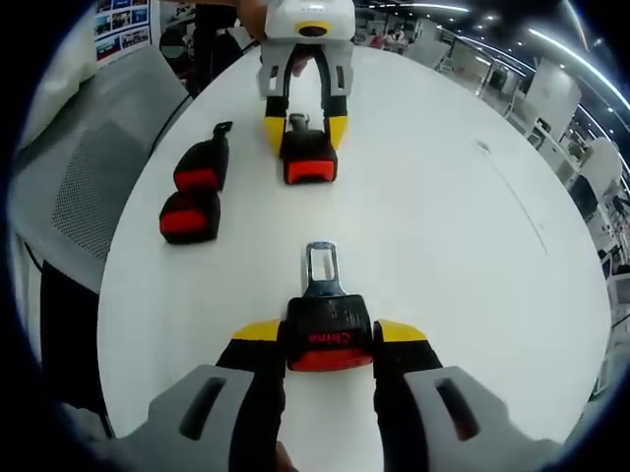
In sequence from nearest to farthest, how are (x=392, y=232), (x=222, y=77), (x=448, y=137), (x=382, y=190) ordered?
(x=392, y=232) → (x=382, y=190) → (x=448, y=137) → (x=222, y=77)

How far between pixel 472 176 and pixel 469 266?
0.181 meters

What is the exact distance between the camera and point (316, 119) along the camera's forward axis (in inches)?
10.90

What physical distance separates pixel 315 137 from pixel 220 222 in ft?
0.426

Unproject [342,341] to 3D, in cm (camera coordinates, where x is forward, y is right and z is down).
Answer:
(10.6, 1.1, 5.8)

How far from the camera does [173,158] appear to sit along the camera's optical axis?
8.78 inches

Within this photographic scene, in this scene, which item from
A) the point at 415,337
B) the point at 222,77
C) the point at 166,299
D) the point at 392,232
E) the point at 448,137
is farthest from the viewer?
the point at 222,77

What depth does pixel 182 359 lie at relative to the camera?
4.22 inches

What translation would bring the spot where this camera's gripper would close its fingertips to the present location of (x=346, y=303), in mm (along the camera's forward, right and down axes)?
(-1, 12, -21)

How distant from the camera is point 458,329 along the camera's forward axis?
13.7 centimetres

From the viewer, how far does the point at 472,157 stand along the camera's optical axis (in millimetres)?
293

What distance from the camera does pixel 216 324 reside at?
0.126 meters

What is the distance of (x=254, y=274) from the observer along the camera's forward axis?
15.1 centimetres

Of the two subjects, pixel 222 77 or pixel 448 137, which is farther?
pixel 222 77

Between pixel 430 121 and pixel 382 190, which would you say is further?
pixel 430 121

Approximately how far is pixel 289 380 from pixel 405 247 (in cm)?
14.3

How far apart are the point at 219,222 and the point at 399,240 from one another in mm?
160

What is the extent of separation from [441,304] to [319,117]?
0.961 feet

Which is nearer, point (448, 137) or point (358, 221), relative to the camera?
point (358, 221)

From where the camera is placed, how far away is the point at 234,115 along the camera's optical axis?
0.283 metres

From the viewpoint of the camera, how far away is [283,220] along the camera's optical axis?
0.593ft

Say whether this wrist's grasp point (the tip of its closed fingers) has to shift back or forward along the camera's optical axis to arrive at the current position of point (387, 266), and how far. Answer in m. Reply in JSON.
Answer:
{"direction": "forward", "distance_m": 0.039}

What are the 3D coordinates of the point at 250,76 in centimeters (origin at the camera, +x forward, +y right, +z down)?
(42.3, -19.5, -44.4)

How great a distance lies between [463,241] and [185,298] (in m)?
0.268

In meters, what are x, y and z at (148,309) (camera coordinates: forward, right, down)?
(0.121, -0.144, 0.059)

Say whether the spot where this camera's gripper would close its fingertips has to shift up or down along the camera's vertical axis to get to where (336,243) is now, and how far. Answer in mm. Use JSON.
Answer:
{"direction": "up", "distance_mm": 57}

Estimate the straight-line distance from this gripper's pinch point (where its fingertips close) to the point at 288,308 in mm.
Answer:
30
